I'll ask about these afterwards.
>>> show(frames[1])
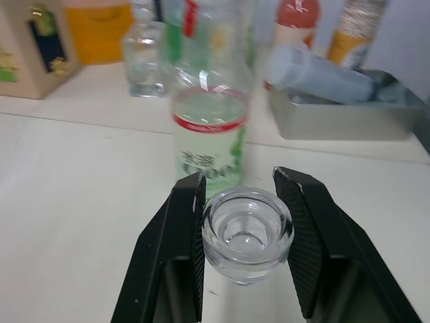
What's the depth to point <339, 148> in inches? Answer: 13.4 inches
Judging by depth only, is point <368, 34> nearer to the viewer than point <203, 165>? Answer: no
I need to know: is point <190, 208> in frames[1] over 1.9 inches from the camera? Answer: yes
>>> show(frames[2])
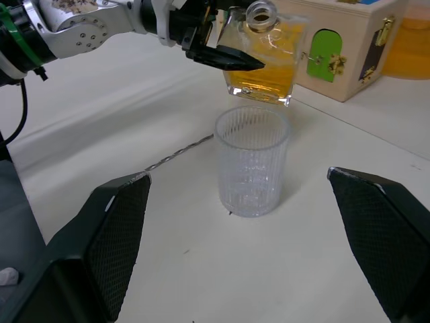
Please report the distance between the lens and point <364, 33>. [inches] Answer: 13.7 inches
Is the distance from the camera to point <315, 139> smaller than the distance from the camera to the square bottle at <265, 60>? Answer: no
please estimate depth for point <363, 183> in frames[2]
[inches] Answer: 3.1 inches
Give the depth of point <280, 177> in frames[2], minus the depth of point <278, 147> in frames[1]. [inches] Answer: -3.2 inches
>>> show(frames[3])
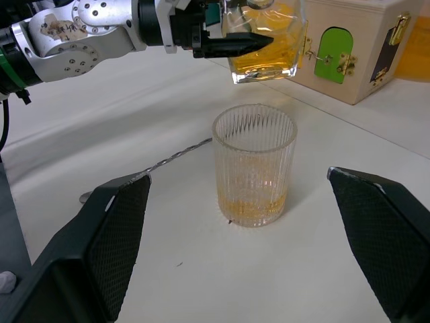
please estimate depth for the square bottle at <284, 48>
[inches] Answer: 11.9 inches
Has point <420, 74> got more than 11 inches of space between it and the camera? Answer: yes
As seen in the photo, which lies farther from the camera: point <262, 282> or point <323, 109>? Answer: point <323, 109>
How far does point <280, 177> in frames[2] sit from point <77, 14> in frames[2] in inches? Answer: 10.1 inches
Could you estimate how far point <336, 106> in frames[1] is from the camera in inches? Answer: 12.6 inches
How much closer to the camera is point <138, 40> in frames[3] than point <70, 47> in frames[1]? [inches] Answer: 6.3 inches
